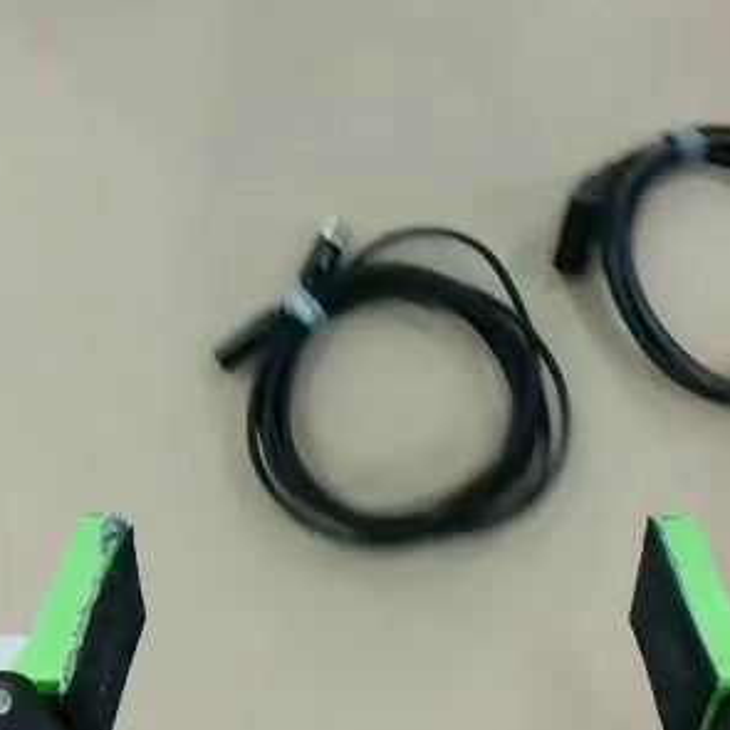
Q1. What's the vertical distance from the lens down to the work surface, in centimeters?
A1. ~39.0 centimeters

